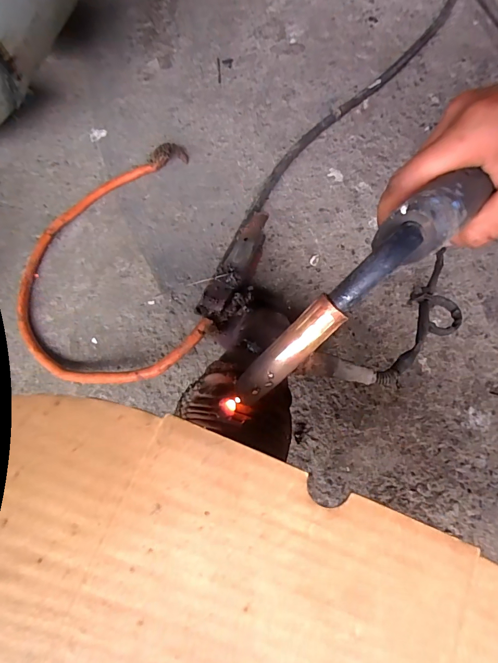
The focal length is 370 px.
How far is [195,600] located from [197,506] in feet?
0.104

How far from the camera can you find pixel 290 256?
1.445 ft

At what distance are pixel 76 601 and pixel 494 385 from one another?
1.272ft

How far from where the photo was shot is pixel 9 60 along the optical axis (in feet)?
1.348

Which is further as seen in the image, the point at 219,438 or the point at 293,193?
the point at 293,193

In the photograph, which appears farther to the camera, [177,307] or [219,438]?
[177,307]

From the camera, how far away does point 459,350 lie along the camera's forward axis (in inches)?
15.02

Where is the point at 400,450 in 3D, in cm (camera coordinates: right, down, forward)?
(14.2, 11.1, 34.4)

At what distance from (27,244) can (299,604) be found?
0.487 m

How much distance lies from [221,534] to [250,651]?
41 mm

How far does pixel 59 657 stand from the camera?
117 millimetres

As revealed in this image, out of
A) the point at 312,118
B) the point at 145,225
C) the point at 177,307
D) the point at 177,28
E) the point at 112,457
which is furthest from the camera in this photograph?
the point at 177,28

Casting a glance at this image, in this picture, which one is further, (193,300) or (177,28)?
(177,28)

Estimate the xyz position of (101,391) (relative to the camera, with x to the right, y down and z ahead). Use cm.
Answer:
(-15.0, 6.1, 37.3)

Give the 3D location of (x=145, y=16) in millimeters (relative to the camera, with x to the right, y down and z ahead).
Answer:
(-188, -571, 667)

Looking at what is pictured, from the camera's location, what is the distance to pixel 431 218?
17.6cm

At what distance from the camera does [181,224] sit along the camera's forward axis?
0.464m

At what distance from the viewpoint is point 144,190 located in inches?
19.43

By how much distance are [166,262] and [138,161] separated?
18.1 cm

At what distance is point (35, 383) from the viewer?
1.259 feet

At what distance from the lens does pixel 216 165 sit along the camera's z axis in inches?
20.14

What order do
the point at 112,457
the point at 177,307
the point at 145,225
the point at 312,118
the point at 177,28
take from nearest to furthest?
the point at 112,457
the point at 177,307
the point at 145,225
the point at 312,118
the point at 177,28

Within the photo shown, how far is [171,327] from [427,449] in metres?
0.284
